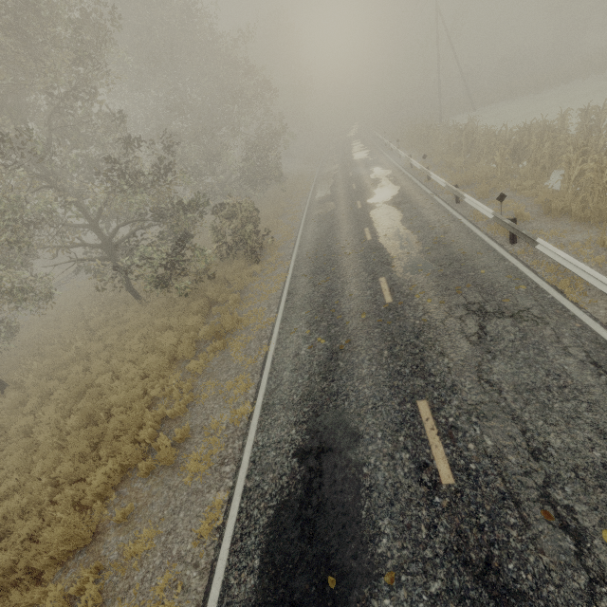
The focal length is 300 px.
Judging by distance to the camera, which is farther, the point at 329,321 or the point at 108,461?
the point at 329,321

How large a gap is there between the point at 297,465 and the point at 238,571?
1.71m

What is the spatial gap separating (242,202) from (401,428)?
43.5 feet

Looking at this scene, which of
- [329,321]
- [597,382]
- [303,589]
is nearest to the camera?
[303,589]

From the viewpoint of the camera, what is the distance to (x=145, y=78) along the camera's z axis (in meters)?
20.2

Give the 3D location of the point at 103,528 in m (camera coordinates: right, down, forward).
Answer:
(-4.03, 4.54, 6.12)

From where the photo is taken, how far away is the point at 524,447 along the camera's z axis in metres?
4.58

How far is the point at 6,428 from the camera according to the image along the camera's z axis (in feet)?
33.3

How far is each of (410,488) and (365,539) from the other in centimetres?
96

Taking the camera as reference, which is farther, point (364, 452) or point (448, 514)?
point (364, 452)

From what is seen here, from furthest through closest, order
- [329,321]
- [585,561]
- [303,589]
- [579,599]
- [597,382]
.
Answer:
[329,321] > [597,382] > [303,589] > [585,561] > [579,599]

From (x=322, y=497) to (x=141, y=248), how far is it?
13.3 m

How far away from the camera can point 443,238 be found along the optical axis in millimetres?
11070

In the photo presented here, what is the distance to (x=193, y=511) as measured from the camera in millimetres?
5781

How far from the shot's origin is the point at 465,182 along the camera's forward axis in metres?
15.6

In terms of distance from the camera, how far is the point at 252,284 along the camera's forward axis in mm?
14062

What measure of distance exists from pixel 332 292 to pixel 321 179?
22078mm

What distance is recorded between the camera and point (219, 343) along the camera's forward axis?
10.2 meters

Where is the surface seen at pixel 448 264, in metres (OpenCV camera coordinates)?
(4.53, -1.23, 9.52)

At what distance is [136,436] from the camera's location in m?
7.51

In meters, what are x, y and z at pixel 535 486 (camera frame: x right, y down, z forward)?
(3.17, 2.49, 4.14)
